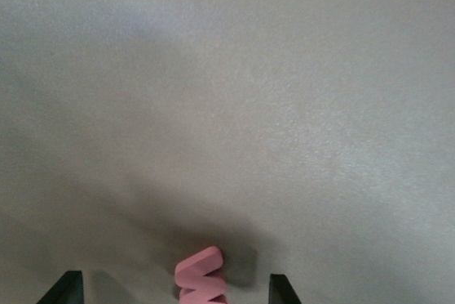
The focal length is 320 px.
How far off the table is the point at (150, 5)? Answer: The point at (150, 5) is 0.0 inches above the table.
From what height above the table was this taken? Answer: The lens's height over the table is 5.5 inches.
